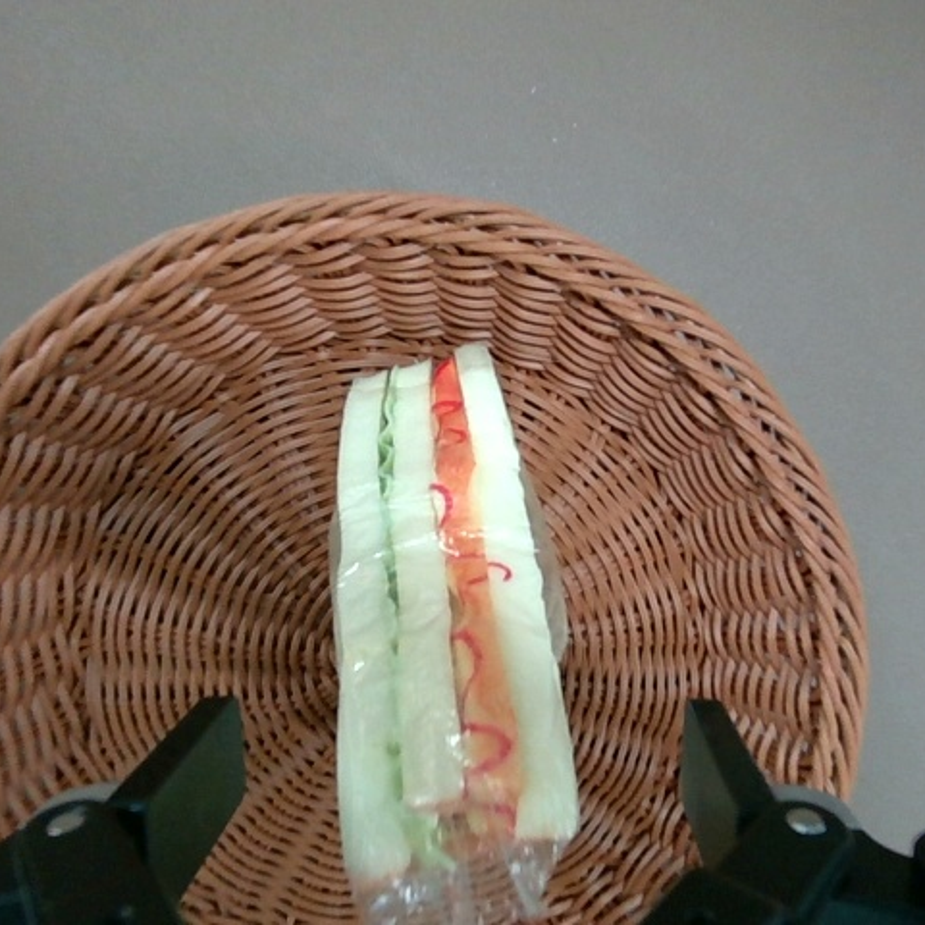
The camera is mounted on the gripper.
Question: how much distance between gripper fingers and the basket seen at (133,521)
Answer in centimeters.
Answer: About 15.3 centimeters straight-line.

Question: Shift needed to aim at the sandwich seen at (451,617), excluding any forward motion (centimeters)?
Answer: That's 0.4 centimeters left and 2.0 centimeters up.

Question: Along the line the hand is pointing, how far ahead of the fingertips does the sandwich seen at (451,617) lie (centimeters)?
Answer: Around 0.6 centimeters forward.

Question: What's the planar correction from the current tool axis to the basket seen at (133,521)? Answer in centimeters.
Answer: Move 11.9 centimeters left and 2.1 centimeters up.

